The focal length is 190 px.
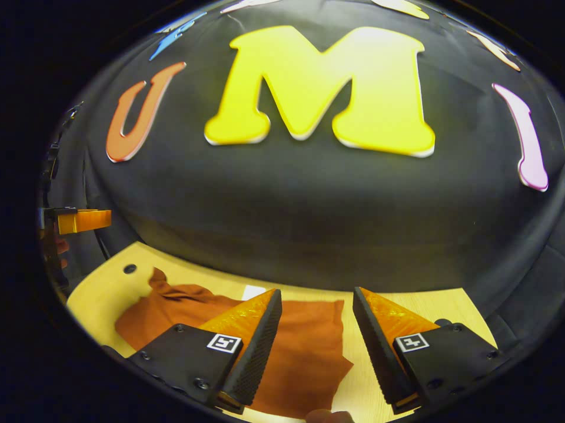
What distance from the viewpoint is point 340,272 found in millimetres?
360

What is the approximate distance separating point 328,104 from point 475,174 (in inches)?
11.24

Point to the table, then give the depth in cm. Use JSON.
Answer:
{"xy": [446, 308], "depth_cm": 27.0}

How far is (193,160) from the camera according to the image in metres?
0.310

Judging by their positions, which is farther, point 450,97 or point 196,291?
point 196,291

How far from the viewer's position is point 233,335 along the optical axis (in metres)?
0.076

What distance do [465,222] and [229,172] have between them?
446mm

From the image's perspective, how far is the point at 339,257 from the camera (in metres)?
0.335

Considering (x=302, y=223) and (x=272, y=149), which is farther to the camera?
(x=302, y=223)

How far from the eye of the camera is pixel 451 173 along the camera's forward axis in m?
0.205

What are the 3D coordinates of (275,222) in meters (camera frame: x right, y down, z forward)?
(-0.012, 0.022, 0.322)

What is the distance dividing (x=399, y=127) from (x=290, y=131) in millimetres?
160

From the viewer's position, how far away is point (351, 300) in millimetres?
372

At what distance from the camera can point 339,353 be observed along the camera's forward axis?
0.233 meters

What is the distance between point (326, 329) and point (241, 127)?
0.441 meters

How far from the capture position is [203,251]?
0.436 m

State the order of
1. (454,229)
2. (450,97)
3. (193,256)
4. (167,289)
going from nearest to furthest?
(450,97), (454,229), (167,289), (193,256)

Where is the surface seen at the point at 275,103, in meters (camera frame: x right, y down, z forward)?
(-0.019, -0.184, 0.241)
